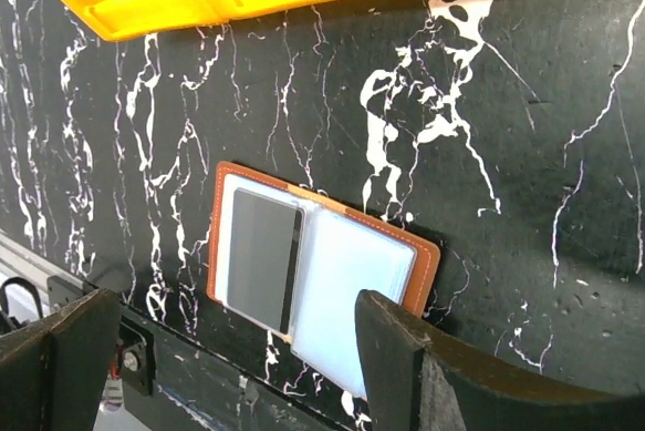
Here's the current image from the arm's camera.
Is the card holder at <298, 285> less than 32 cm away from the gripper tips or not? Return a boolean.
true
